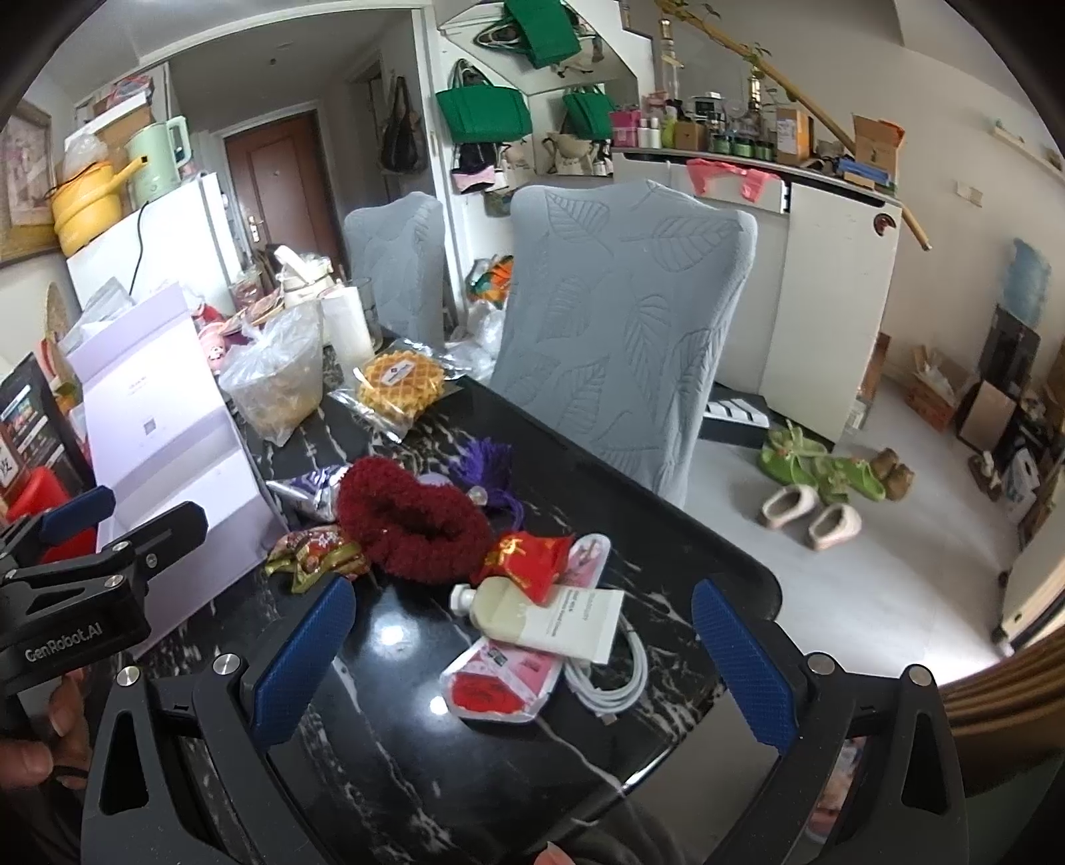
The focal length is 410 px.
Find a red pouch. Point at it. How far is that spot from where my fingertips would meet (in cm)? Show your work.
Where the fingertips would meet: pixel (527, 567), depth: about 12.9 cm
Red pouch: pixel (523, 557), depth: about 25.4 cm
Forward = object depth - fingertip depth = 25.4 - 12.9 = 12.5 cm
Right of the fingertips: about -0.1 cm
Down from the fingertips: about 2.8 cm
Distance = sqrt(forward^2 + right^2 + down^2) = sqrt(12.5^2 + (-0.1)^2 + 2.8^2) = 12.8 cm
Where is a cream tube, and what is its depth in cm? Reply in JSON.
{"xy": [574, 623], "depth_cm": 22.2}
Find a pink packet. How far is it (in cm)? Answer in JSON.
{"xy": [504, 683], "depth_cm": 20.8}
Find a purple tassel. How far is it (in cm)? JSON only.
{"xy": [486, 464], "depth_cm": 35.9}
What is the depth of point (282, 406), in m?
0.422
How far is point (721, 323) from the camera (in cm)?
45.3
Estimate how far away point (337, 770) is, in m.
0.177
